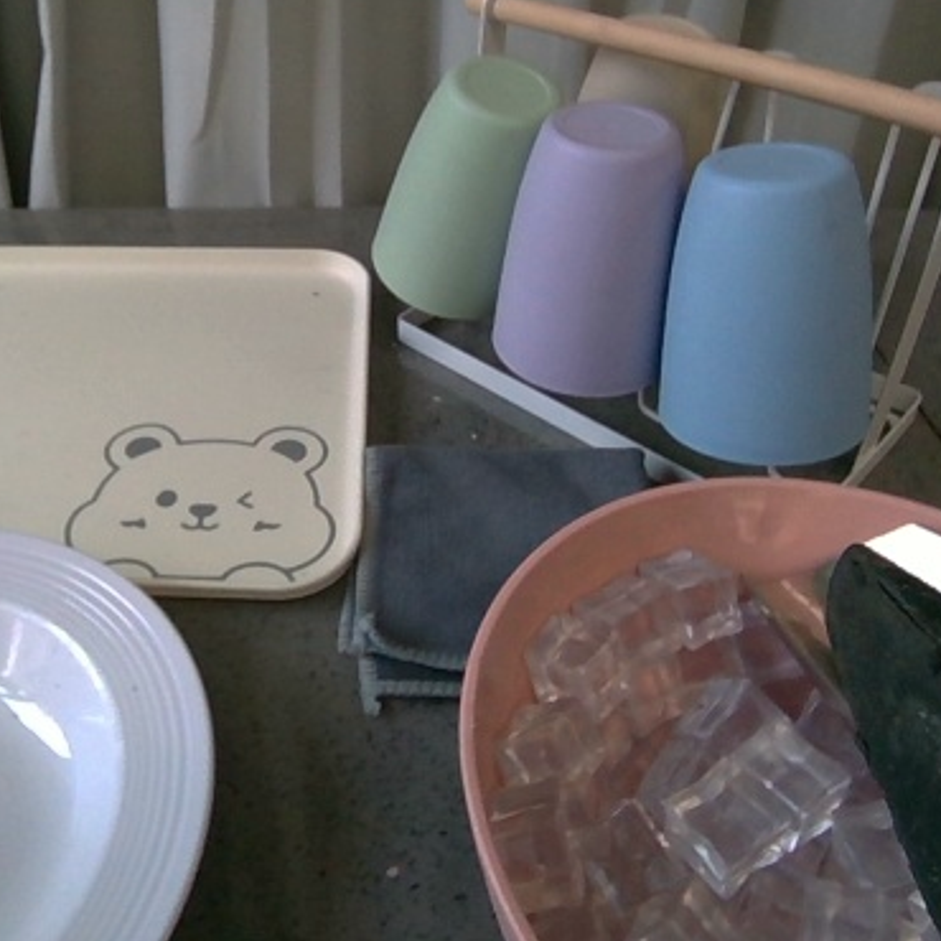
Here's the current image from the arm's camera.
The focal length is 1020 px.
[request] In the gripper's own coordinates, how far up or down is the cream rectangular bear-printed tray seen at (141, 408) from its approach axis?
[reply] down by 210 millimeters
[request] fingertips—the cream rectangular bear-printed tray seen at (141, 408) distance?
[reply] roughly 416 millimeters
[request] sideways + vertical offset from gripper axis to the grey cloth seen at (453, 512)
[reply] right by 44 millimeters, then down by 200 millimeters
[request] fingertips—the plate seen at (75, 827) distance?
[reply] roughly 262 millimeters
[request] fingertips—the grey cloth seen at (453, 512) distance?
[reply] roughly 325 millimeters
